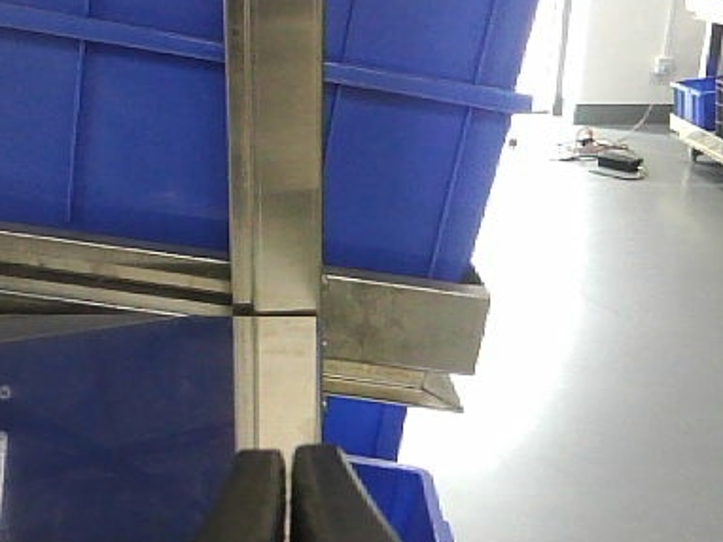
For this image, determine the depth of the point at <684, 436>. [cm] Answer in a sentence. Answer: The point at <684, 436> has a depth from the camera of 231.1 cm.
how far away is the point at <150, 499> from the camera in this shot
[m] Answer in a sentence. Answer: In camera coordinates, the point at <150, 499> has a depth of 0.430 m.
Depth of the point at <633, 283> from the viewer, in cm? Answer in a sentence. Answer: The point at <633, 283> is at a depth of 321.9 cm.
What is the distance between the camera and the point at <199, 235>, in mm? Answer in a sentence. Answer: The point at <199, 235> has a depth from the camera of 730 mm.
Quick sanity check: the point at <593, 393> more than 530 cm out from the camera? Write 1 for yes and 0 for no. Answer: 0
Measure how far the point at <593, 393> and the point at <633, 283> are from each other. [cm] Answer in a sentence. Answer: The Euclidean distance from the point at <593, 393> to the point at <633, 283> measures 82.7 cm.
